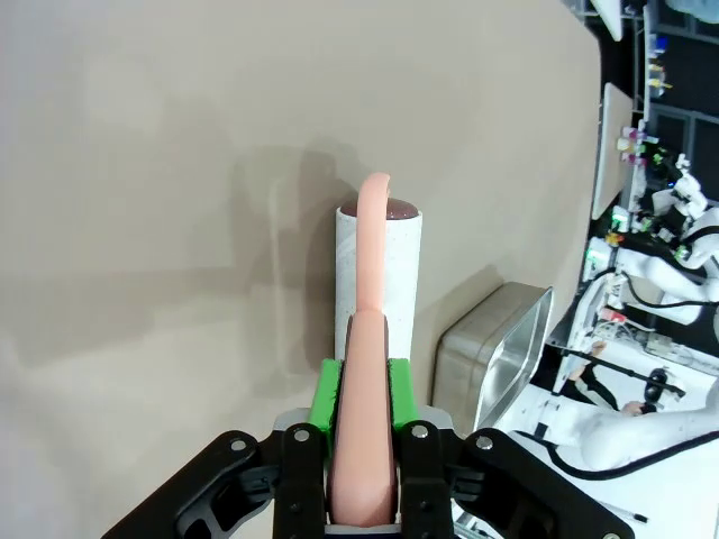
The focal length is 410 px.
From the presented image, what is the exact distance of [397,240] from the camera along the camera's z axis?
188 mm

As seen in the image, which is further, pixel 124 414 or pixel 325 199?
pixel 325 199

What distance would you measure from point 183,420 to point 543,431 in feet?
2.75

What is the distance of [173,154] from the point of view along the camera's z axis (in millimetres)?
143

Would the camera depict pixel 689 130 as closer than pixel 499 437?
No

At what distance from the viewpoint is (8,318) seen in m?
0.11

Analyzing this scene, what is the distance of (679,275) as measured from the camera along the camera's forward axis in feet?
4.63

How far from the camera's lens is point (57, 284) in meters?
0.12

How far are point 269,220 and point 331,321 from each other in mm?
80

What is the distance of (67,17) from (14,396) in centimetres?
14.0

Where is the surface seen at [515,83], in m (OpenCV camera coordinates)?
(0.156, -0.191, 0.355)

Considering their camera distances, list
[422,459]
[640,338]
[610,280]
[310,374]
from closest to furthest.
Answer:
[422,459]
[310,374]
[610,280]
[640,338]

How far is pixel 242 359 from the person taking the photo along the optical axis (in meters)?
0.20

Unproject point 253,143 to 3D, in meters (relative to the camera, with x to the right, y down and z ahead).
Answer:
(-0.046, -0.058, 0.169)

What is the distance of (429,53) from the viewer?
0.800 ft

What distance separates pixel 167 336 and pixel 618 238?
220.6 cm

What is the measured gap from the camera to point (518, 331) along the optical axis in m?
0.47

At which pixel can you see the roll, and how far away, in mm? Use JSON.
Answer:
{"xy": [401, 276], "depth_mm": 196}

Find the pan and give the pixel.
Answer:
(500, 354)
